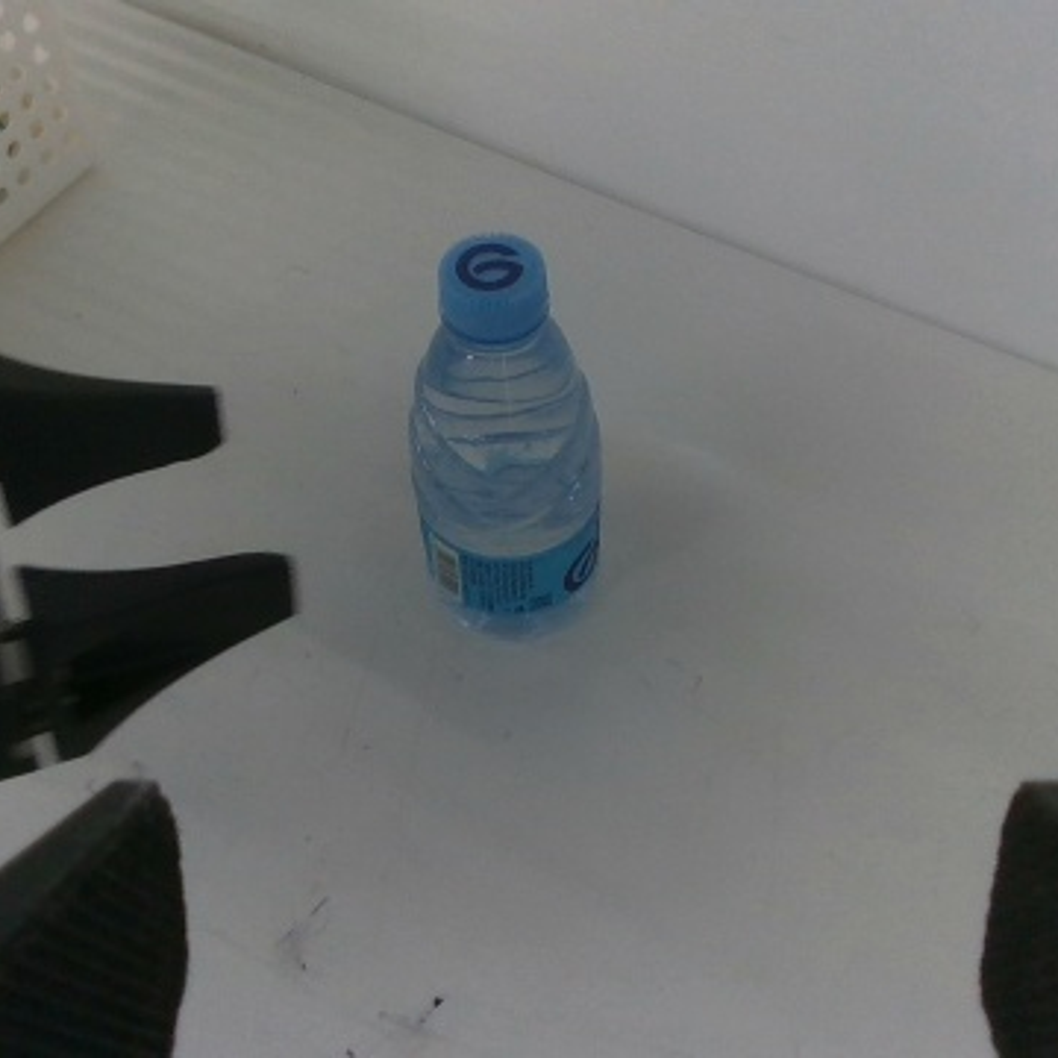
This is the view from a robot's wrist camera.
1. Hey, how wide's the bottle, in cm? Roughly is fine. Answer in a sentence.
For the bottle, the width is 6 cm.
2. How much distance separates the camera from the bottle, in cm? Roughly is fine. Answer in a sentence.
The depth at the bottle is 40 cm.
